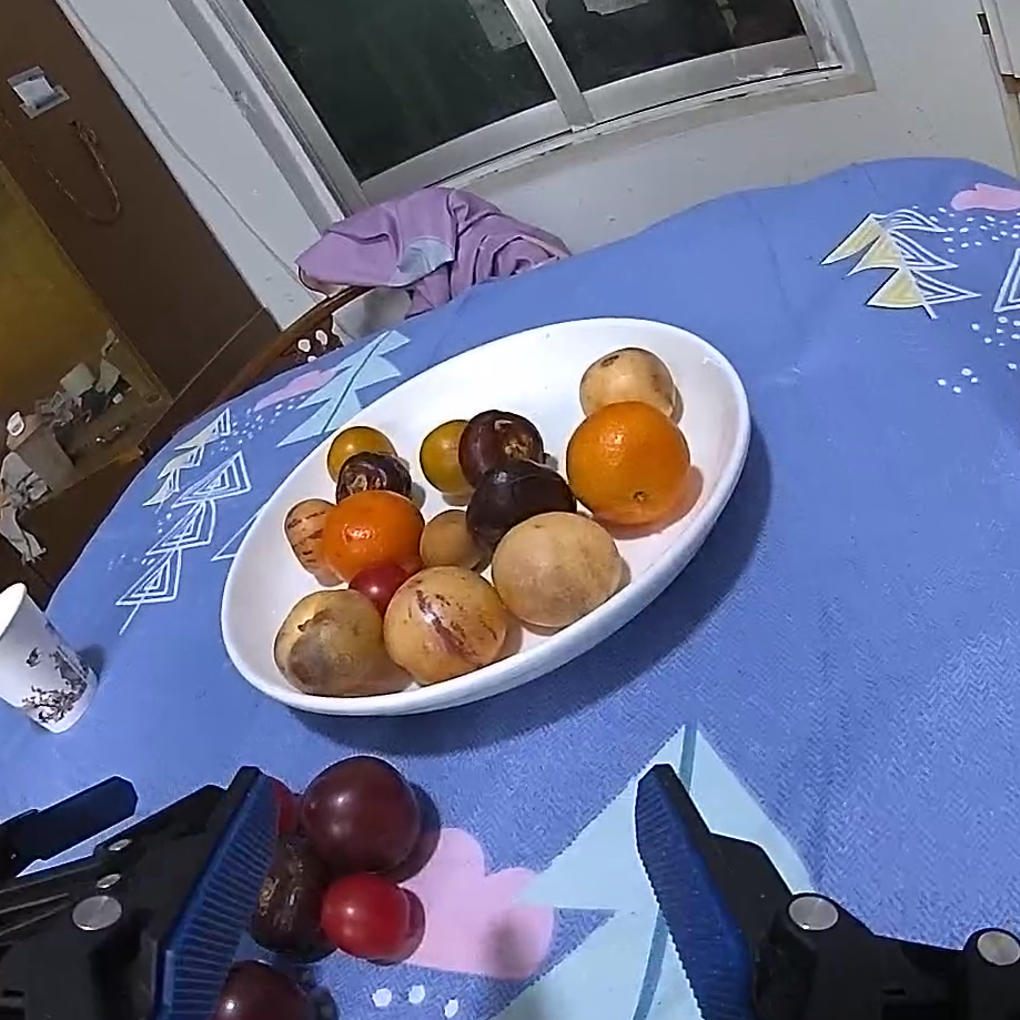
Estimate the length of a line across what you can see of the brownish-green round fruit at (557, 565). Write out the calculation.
True span ≈ 4.3 cm
Endpoints: (503, 600), (608, 533)
Apparent span = √((608 - 503)² + (600 - 533)²) = 125 px
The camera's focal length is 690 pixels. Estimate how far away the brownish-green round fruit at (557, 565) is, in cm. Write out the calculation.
Distance = focal length × true span / apparent span = 690 × 4.3 / 125 = 23.7 cm
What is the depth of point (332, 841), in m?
0.202
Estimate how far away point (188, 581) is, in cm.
44.5
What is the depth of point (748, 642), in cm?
21.4
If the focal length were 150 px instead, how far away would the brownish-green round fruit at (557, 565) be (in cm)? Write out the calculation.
Distance = focal length × true span / apparent span = 150 × 4.3 / 125 = 5.2 cm
